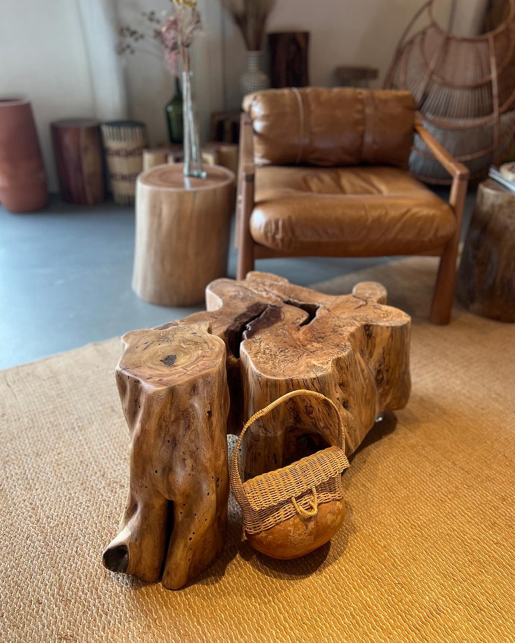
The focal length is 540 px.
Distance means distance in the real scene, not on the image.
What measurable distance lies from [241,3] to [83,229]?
1787mm

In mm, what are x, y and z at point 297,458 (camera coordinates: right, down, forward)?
(110, 377, 1475)

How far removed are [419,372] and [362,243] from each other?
53 centimetres

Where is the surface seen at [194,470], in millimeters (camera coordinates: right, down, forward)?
(-132, 311, 1115)

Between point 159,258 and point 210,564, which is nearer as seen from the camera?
point 210,564

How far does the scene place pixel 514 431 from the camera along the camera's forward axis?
1658 mm

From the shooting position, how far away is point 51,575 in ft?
3.99

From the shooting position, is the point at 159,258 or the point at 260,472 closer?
the point at 260,472

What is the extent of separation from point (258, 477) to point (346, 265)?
1771mm

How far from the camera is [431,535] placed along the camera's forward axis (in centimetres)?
132

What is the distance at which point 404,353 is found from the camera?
1572 millimetres

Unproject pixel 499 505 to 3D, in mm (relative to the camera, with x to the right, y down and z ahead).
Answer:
(633, 483, 1402)

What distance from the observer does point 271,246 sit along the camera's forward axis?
6.73 feet

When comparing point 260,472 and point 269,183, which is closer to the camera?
point 260,472

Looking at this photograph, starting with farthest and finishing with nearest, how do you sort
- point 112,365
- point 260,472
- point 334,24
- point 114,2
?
point 334,24 → point 114,2 → point 112,365 → point 260,472

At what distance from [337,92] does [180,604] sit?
2.25 m

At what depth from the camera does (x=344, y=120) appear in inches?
98.3

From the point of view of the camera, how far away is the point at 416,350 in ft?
6.83

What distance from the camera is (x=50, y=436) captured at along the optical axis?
1.64m

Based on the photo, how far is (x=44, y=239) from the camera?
3.07m

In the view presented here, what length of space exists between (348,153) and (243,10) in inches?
62.6

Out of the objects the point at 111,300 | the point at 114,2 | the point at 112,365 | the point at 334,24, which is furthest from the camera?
the point at 334,24

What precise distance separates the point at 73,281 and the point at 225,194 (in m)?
0.90
